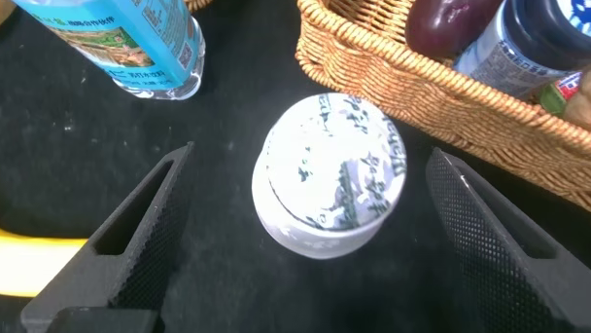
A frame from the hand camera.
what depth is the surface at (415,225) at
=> 20.7 centimeters
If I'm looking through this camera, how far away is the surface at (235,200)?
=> 21.2 centimeters
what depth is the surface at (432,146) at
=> 21.4 centimeters
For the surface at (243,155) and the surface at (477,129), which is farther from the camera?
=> the surface at (243,155)
